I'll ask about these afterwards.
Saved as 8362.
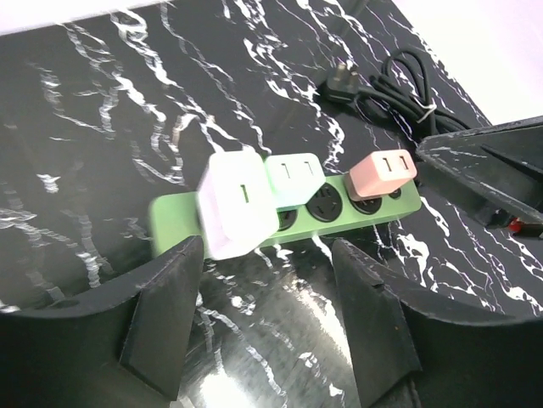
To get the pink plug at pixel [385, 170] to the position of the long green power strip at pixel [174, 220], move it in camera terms 15.6 centimetres to the left, 3.8 centimetres down and 2.3 centimetres back.
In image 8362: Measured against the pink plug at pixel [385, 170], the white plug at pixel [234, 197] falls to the left in the image.
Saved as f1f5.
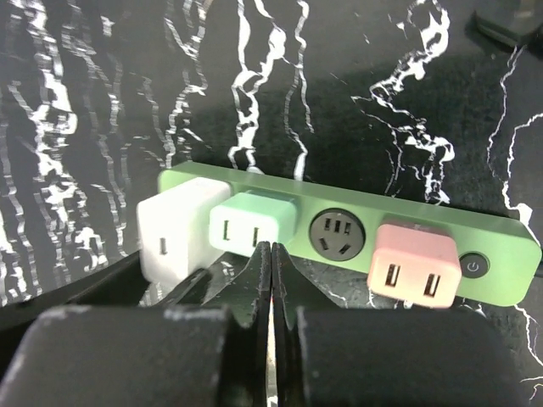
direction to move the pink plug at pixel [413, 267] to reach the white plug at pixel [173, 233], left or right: left
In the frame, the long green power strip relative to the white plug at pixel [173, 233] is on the right.
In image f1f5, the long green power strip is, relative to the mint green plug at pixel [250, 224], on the right.
